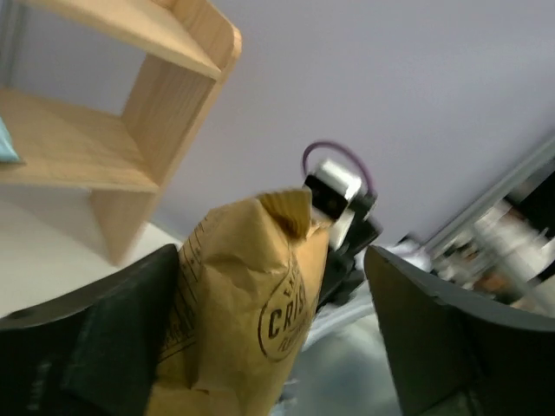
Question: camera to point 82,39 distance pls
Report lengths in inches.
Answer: 27.2

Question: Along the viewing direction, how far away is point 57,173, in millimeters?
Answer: 442

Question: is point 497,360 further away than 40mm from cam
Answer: Yes

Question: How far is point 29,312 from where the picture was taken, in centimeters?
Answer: 7.7

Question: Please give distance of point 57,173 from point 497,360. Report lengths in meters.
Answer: 0.511

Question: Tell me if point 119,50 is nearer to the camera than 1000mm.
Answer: Yes

